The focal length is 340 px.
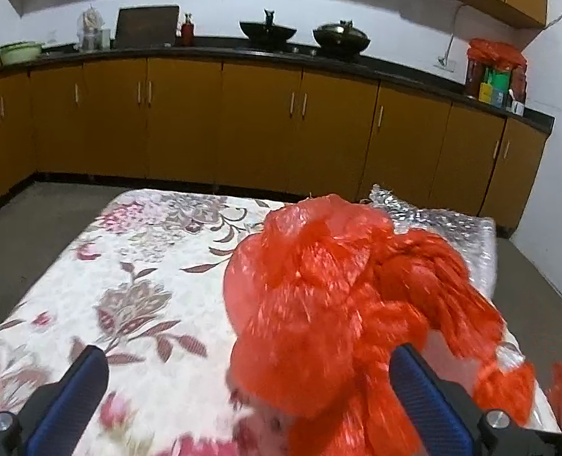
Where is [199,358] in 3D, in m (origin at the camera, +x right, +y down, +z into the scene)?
(-0.067, 0.108, 0.263)

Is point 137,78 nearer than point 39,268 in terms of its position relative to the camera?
No

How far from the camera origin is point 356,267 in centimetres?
23.9

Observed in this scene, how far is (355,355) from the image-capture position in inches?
7.77

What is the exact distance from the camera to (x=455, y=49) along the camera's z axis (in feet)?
6.245

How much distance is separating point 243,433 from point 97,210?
1581 mm

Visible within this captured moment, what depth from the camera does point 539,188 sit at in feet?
5.513

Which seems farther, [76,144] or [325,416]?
[76,144]

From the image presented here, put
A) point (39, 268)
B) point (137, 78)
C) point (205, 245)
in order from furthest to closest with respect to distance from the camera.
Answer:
point (137, 78)
point (39, 268)
point (205, 245)

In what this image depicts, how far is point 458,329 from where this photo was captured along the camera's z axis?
18.3cm

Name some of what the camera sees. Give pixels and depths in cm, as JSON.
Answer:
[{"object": "big crumpled red bag", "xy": [325, 315], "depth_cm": 18.9}, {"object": "tabletop", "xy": [152, 281], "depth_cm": 34.3}]

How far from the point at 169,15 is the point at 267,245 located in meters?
2.171

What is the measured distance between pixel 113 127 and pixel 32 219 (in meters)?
0.637

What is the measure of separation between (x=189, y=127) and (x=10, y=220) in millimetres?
1028

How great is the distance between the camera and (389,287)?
0.758ft

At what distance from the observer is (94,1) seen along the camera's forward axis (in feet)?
5.588

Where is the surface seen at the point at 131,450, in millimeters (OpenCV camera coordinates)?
(-97, 147, 176)

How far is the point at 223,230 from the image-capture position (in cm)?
45.6
